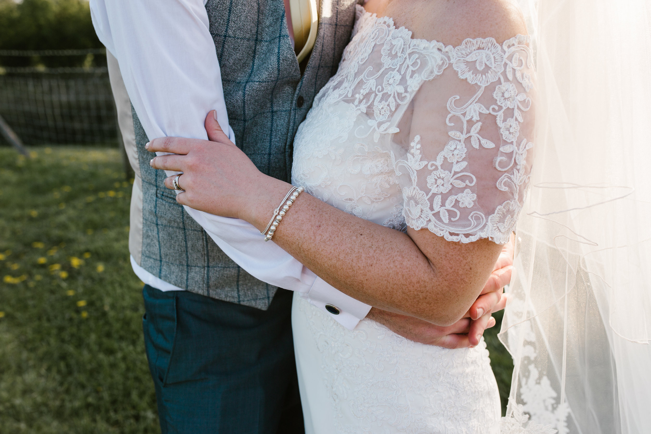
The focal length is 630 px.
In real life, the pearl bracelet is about 7.2 cm long.
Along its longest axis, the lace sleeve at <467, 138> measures 21.2 cm.
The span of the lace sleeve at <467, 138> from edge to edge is 14.2 cm.
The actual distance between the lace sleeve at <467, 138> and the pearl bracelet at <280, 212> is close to 22.2 cm.
